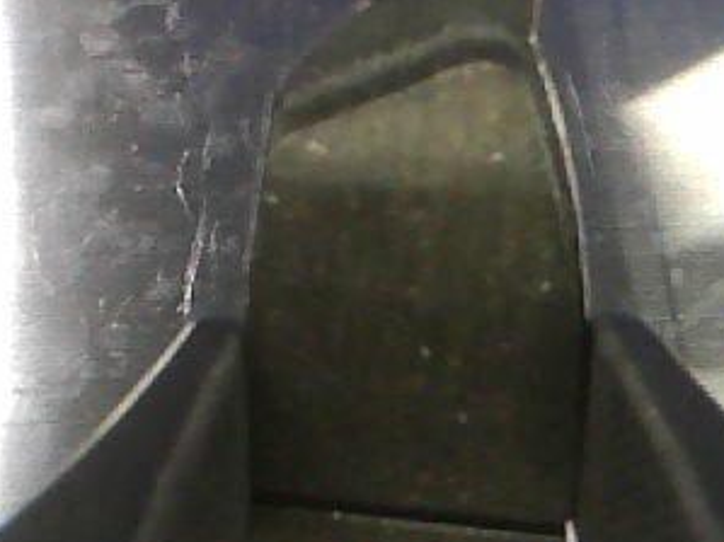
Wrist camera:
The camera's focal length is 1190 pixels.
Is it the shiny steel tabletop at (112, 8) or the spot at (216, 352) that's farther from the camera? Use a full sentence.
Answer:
In terms of distance to the camera, between the shiny steel tabletop at (112, 8) and the spot at (216, 352) the larger belongs to the shiny steel tabletop at (112, 8).
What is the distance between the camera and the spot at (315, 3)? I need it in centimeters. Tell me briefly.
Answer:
The spot at (315, 3) sits 29.9 centimeters from the camera.
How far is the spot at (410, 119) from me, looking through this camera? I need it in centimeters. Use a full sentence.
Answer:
From where the picture was taken, the spot at (410, 119) is about 10.5 centimeters away.
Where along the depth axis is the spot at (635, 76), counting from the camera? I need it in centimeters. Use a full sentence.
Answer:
Relative to the camera, the spot at (635, 76) sits at a depth of 29.5 centimeters.
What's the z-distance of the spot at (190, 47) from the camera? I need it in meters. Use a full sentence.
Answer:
In camera coordinates, the spot at (190, 47) has a depth of 0.293 meters.
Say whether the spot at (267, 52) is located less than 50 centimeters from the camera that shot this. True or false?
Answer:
True.
